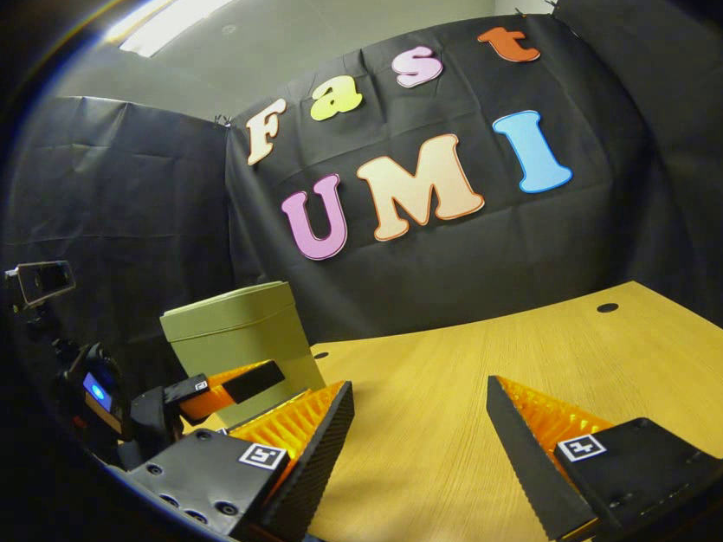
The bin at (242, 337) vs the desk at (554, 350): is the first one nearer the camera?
Yes.
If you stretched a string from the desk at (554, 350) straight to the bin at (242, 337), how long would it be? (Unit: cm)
That's roughly 51.5 cm.
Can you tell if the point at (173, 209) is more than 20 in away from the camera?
Yes.
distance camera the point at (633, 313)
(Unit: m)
Somewhere near 0.383 m.
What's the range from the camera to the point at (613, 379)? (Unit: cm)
Roughly 24.7 cm from the viewpoint.
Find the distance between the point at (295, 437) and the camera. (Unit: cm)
It's 9.1 cm away.
